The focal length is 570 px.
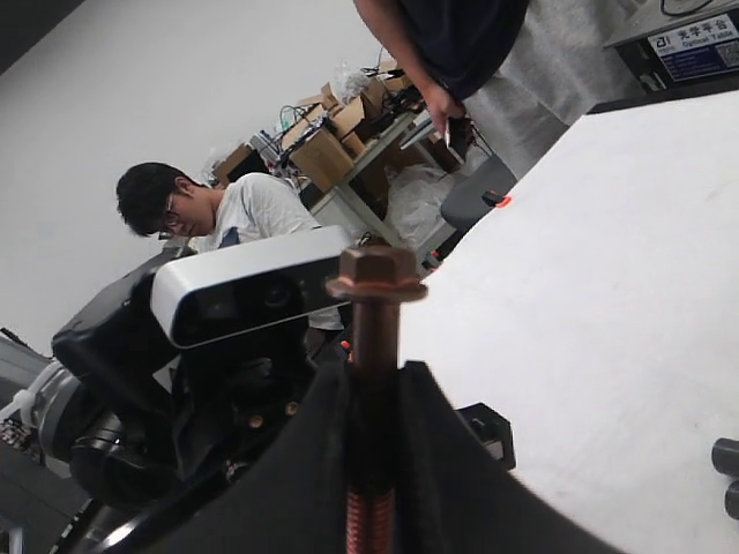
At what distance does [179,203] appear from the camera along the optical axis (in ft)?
4.985

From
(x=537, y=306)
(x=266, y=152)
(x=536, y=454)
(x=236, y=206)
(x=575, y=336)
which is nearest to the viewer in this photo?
(x=536, y=454)

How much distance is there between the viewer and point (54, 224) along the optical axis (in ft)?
8.313

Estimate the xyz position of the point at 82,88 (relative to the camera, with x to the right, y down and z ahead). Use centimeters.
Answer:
(-131.8, -70.7, 249.2)

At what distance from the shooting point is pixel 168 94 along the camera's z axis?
2.555 meters

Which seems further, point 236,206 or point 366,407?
point 236,206

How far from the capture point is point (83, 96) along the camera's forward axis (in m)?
2.496

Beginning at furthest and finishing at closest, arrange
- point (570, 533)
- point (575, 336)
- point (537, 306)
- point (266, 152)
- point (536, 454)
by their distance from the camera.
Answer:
point (266, 152) → point (537, 306) → point (575, 336) → point (536, 454) → point (570, 533)

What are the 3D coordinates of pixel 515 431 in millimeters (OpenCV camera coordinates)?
(95, 131, 412)

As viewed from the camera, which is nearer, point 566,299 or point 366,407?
point 366,407

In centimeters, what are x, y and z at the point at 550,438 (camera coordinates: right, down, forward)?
(11.2, 12.7, 38.5)

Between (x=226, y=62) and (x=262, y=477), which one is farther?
(x=226, y=62)

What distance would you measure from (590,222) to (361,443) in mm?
498

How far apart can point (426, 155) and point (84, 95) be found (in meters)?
1.610

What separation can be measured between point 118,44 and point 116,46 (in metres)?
0.014

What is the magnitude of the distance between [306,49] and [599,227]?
7.678ft

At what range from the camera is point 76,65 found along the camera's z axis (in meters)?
2.480

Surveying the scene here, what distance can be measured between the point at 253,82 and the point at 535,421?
247.1cm

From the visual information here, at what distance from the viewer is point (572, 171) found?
66.8 centimetres

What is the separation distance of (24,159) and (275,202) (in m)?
1.685

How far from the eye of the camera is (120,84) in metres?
2.520

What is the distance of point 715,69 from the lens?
0.594 meters

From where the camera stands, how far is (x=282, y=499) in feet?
0.245
